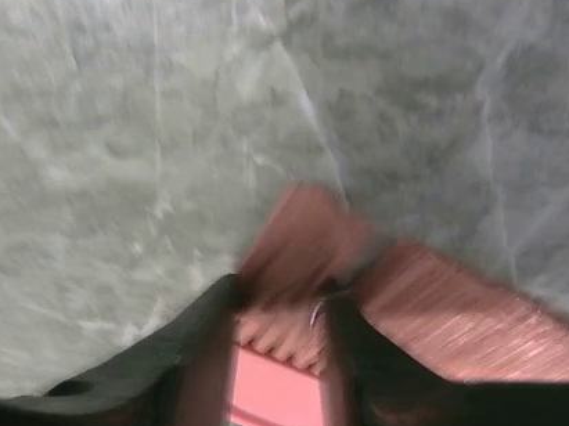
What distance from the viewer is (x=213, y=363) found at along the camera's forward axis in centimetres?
10.5

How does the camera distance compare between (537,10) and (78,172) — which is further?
(78,172)

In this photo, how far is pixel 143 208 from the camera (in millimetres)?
139

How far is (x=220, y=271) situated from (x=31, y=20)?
0.078 metres

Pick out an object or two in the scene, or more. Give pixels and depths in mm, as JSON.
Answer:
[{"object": "pink brush", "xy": [453, 307], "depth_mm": 143}]

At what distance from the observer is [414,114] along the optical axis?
10.7 centimetres

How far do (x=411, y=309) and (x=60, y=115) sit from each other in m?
0.098

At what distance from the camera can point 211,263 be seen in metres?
0.151

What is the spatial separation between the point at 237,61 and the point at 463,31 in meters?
0.041

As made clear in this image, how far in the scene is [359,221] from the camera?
0.130m

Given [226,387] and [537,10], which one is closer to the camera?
[537,10]

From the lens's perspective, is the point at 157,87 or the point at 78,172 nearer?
the point at 157,87

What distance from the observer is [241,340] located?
0.164 meters

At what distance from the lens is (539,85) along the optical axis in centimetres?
9.8

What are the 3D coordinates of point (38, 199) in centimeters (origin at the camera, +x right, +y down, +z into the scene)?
(-6.4, -0.3, 14.3)

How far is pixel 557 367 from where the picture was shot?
156 mm

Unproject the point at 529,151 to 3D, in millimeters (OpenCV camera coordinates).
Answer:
(50, -12, 109)

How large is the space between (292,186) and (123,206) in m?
0.045
